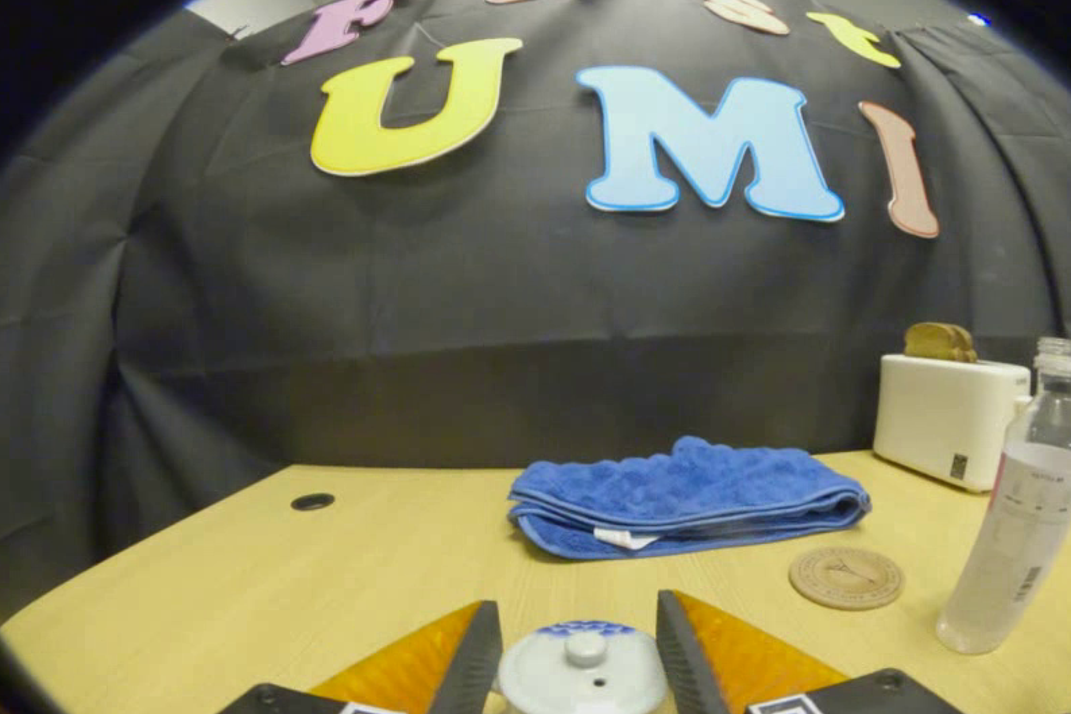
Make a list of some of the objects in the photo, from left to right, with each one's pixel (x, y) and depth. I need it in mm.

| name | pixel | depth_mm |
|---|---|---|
| blue letter M | [641, 107] | 475 |
| blue towel | [703, 494] | 390 |
| round wooden coaster | [838, 578] | 258 |

